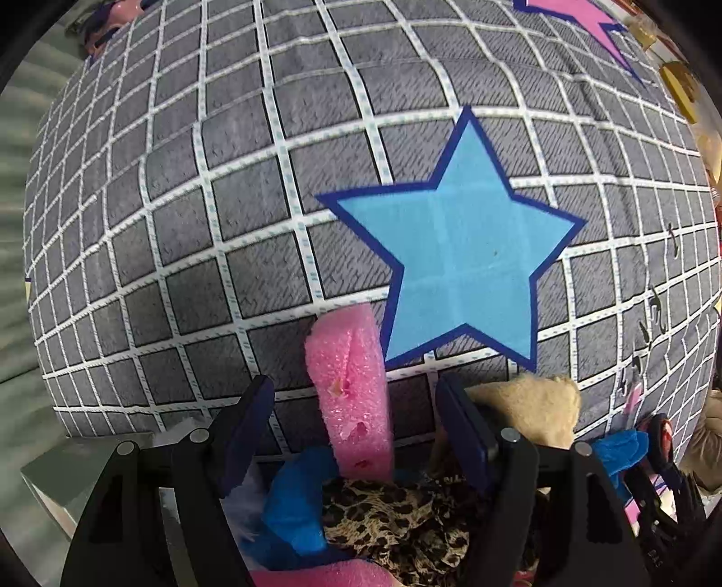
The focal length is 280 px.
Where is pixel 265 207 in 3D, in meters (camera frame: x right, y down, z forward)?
(-0.042, -0.047, 0.121)

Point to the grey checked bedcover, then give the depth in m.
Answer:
(253,190), 0.120 m

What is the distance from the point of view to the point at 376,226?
12.0 cm

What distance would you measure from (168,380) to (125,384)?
51mm

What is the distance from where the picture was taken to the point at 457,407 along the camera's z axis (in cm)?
8.0

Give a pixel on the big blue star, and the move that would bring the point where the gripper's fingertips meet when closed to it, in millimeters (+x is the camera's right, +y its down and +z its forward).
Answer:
(460, 253), offset (49, -59, -11)

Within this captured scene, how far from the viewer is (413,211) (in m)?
0.118

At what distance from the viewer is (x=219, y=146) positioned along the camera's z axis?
0.381 feet

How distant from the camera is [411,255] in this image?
0.120m

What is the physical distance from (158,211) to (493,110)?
0.194 m

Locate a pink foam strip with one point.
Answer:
(350, 389)

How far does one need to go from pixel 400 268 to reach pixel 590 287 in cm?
11.5

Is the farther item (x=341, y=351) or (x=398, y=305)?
(x=398, y=305)

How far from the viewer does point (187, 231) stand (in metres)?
0.124

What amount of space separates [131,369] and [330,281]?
14.9 centimetres

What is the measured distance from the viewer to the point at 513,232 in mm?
116

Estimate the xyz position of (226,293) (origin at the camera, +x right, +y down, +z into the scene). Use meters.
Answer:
(-0.064, -0.007, 0.128)

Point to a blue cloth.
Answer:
(296, 501)

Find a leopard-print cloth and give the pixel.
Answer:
(397, 519)

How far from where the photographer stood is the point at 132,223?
12.4cm
